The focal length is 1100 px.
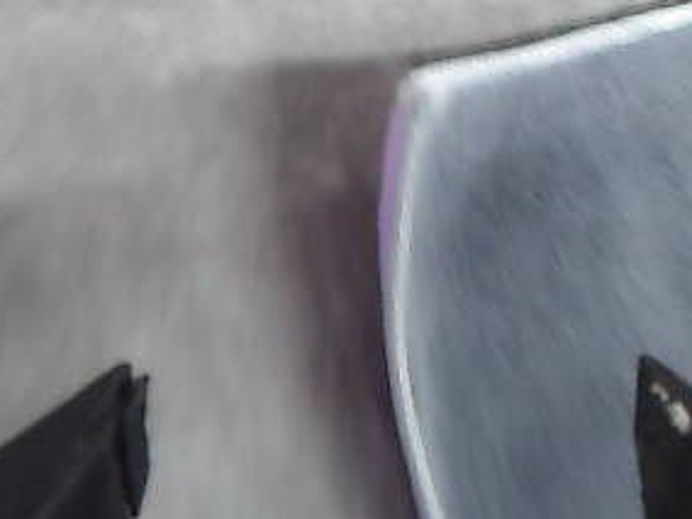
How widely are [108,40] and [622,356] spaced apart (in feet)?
0.450

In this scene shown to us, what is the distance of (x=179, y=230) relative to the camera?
212 millimetres

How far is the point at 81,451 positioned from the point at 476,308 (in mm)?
147

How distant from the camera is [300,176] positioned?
0.749 feet

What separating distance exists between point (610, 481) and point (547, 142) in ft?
0.259

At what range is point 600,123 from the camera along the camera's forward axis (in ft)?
0.909

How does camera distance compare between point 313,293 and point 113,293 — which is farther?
point 313,293

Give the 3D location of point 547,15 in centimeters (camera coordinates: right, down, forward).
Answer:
(5.2, -6.2, 27.7)

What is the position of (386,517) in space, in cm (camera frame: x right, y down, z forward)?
(0.8, 4.9, 22.0)

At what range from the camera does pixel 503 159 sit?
0.257 meters

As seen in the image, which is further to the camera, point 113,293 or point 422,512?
point 422,512

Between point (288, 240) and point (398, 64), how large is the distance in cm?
5.3

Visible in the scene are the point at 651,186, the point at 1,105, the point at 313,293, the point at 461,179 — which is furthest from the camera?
the point at 651,186

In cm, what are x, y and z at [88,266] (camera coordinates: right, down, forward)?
(-4.6, 0.1, 20.2)

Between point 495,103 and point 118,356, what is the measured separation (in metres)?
0.110

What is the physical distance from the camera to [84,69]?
0.209 meters

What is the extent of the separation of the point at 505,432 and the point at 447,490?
20mm

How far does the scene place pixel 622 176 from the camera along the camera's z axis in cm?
27.6

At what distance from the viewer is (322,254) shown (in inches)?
8.93

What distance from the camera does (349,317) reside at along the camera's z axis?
226mm

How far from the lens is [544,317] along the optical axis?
0.827ft

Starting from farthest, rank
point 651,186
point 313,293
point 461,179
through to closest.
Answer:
point 651,186 > point 461,179 > point 313,293
